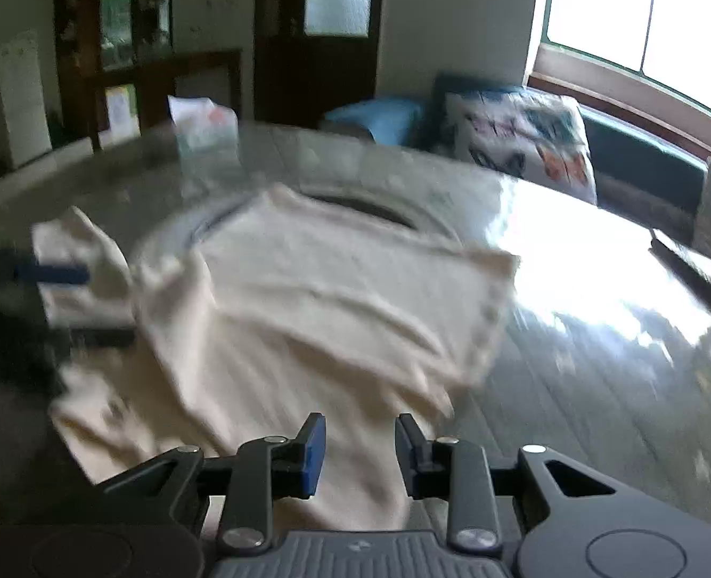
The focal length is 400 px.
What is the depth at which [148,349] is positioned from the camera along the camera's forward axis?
9.18 inches

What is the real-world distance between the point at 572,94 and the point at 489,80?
53.4cm

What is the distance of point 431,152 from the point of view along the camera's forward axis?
1616 mm

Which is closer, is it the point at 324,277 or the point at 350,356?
the point at 350,356

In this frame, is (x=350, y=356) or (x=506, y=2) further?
(x=506, y=2)

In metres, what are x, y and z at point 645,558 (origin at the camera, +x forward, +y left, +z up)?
(0.037, -0.045, -0.040)

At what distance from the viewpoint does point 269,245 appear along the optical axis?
0.366m

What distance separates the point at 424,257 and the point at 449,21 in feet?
6.171

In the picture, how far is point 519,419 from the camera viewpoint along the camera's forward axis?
223mm

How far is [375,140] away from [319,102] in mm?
1230

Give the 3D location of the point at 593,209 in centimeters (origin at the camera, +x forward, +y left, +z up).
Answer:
(52.5, -36.4, 13.2)

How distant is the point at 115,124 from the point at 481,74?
12.821ft

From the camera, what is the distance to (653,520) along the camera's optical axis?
4.5 cm

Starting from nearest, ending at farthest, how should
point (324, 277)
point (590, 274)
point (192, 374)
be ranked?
point (192, 374) → point (324, 277) → point (590, 274)

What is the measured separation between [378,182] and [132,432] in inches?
16.62

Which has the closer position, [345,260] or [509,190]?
[345,260]

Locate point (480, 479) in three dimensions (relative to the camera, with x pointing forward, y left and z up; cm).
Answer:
(7.1, -2.6, -3.8)

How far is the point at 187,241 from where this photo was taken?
1.245 feet

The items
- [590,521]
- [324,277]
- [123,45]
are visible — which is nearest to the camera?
[590,521]

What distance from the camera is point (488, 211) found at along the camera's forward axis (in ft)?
1.531

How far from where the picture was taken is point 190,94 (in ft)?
8.141

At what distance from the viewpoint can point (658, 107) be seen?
1.689 m

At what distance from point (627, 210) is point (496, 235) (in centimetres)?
156.4
